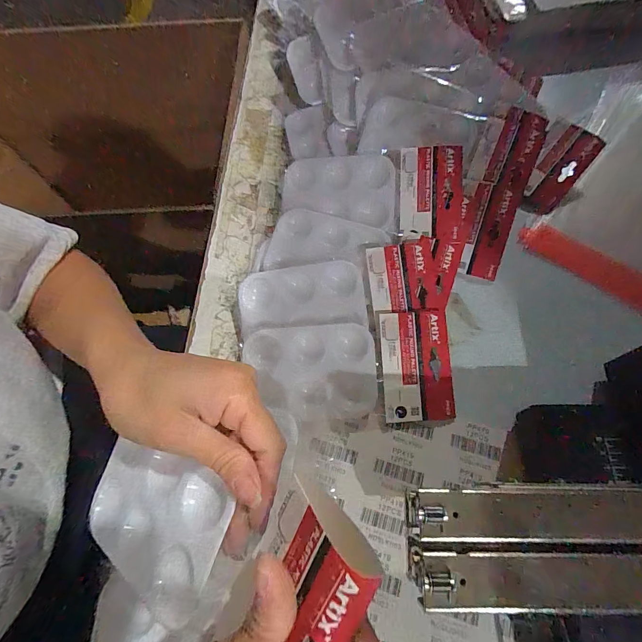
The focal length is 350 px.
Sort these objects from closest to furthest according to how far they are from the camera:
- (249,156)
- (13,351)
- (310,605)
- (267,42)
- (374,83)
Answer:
(310,605) < (13,351) < (374,83) < (249,156) < (267,42)

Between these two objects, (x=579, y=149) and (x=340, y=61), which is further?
(x=340, y=61)

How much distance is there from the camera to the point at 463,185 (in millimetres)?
353

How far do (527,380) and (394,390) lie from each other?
12.8cm

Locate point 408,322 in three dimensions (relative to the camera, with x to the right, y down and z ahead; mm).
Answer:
(84, 2, 319)

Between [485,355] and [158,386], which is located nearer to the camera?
[158,386]

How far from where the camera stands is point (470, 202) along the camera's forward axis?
1.162 ft

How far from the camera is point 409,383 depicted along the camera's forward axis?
0.310m

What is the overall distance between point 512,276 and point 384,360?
176 millimetres

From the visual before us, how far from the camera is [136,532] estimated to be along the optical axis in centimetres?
22.2

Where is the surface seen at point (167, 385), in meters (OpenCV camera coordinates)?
(-0.077, 0.033, 0.185)

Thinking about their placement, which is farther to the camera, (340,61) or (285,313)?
(340,61)

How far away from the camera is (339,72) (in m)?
0.431

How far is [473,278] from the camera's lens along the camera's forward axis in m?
0.358

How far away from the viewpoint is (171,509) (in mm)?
211

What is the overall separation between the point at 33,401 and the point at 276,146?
387 millimetres

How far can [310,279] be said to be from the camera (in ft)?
1.125

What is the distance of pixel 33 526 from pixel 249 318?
22.1 centimetres

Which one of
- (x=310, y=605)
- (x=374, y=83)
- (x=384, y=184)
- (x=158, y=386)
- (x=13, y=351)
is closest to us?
(x=310, y=605)

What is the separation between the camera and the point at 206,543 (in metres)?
0.189

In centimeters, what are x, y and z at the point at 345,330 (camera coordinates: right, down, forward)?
(2.6, 0.9, 32.4)

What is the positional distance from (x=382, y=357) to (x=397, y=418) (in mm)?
56

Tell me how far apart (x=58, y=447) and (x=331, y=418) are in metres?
0.219
